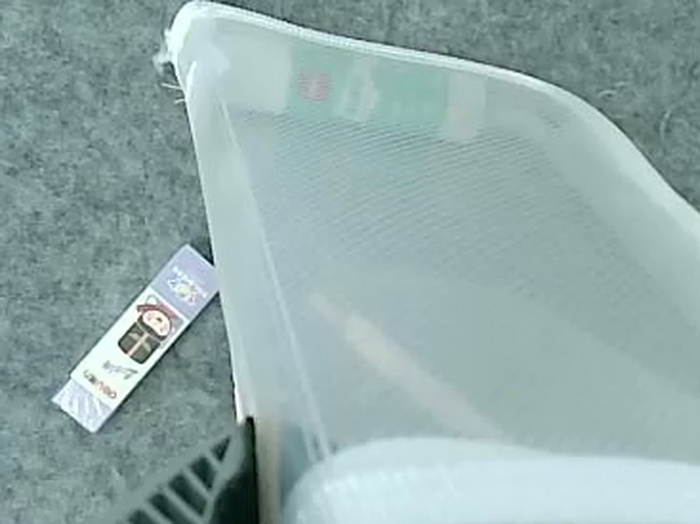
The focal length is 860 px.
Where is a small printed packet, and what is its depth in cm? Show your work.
Position in the image: (184, 288)
Edges: (118, 320), (160, 357)
Apparent size = √((160 − 118)² + (357 − 320)²) = 56 px
Actual size ≈ 1.6 cm
Depth = focal length × actual size ÷ apparent size = 860 × 1.6 ÷ 56 = 24.6 cm
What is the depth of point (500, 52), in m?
0.27
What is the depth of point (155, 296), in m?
0.26
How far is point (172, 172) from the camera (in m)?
0.26
